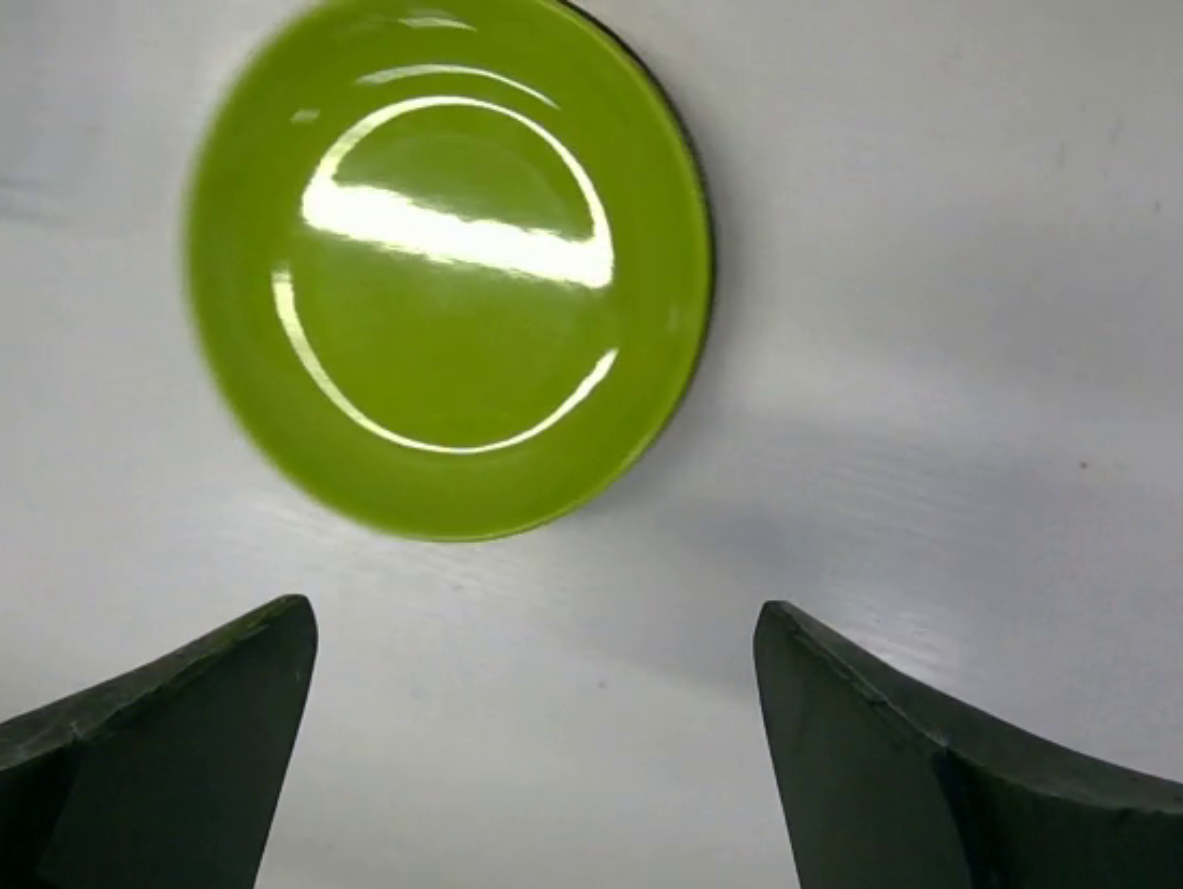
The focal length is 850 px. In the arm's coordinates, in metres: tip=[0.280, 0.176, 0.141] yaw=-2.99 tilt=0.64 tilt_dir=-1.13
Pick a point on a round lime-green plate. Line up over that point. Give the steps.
Round lime-green plate: pixel (448, 259)
Going straight down, the gripper lands at: (616, 489)
Offset right in the picture ≈ -0.055 m
Offset up in the picture ≈ 0.064 m
Picture right, in the arm's axes = (cos(yaw), sin(yaw)) = (cos(-2.99), sin(-2.99)) = (-0.989, -0.151)
Picture up, in the arm's axes = (-sin(yaw), cos(yaw)) = (0.151, -0.989)
Move = offset right × picture right + offset up × picture up = -0.055 × (-0.989, -0.151) + 0.064 × (0.151, -0.989) = (0.064, -0.055) m
New position = tip + move = (0.280, 0.176) + (0.064, -0.055) = (0.344, 0.121) m
Length of the move = √(0.064² + (-0.055)²) = 0.084 m
Lined up before the move (within 0.02 m)? 0.084 ≥ 0.02, so no
